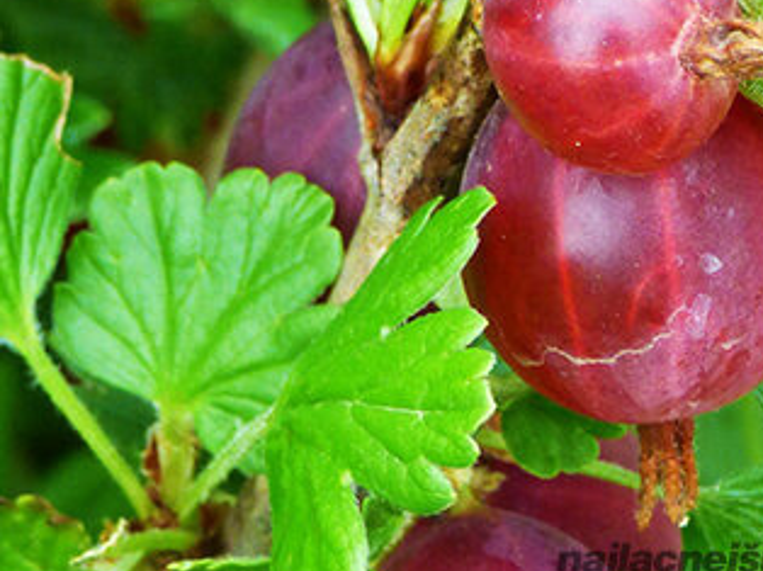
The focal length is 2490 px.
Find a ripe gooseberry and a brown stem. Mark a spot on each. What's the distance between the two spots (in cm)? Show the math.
Ripe gooseberry: pixel (650, 275), depth ≈ 13.6 cm
Brown stem: pixel (424, 151), depth ≈ 15.0 cm
Difference in the image plane ≈ 1.5 cm
Depth difference = 15.0 - 13.6 = 1.4 cm
Straight-line distance = √(difference in the image plane² + depth difference²) = √(1.5² + 1.4²) = 2.1 cm
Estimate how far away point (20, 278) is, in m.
0.167
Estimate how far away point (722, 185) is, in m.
0.137
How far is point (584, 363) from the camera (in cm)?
14.0
